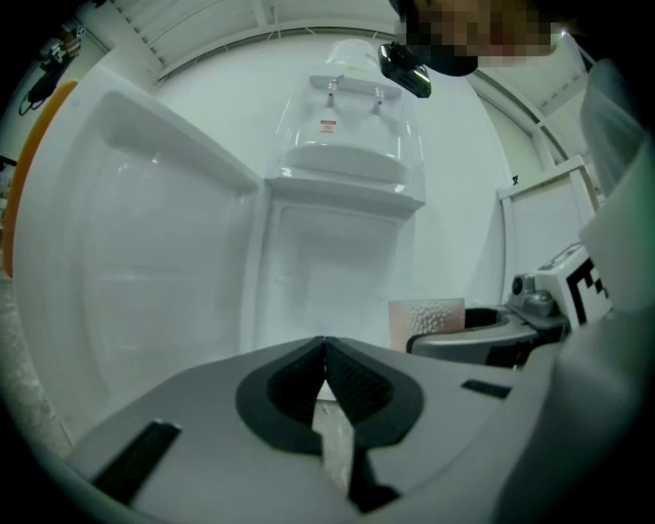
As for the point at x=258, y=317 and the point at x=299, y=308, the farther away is the point at x=299, y=308.
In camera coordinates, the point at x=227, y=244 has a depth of 22.1 cm.
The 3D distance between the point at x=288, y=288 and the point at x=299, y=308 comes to 6.8 cm.
